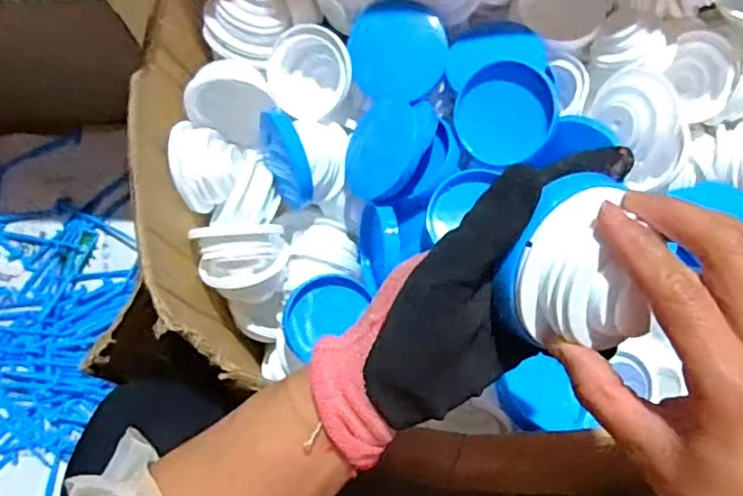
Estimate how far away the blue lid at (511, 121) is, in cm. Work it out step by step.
Opposite edges: (503, 61), (503, 169)
Physical span ≈ 8.6 cm
Apparent span = 169 − 61 = 108 px
Focal length ≈ 600 px
Depth = focal length × physical span / apparent span = 600 × 8.6 / 108 = 47.8 cm
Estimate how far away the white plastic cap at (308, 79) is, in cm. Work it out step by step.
Opposite edges: (309, 24), (309, 121)
Physical span ≈ 8.3 cm
Apparent span = 121 − 24 = 97 px
Depth = focal length × physical span / apparent span = 600 × 8.3 / 97 = 51.3 cm
